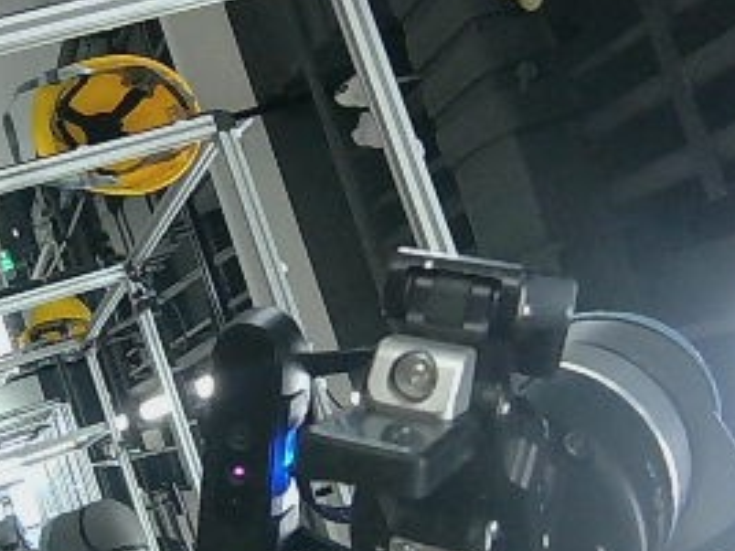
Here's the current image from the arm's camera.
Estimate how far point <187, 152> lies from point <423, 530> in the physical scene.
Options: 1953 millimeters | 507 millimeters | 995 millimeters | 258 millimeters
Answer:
1953 millimeters
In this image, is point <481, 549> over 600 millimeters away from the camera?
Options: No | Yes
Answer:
No
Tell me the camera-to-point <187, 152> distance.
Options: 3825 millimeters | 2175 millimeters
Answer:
2175 millimeters
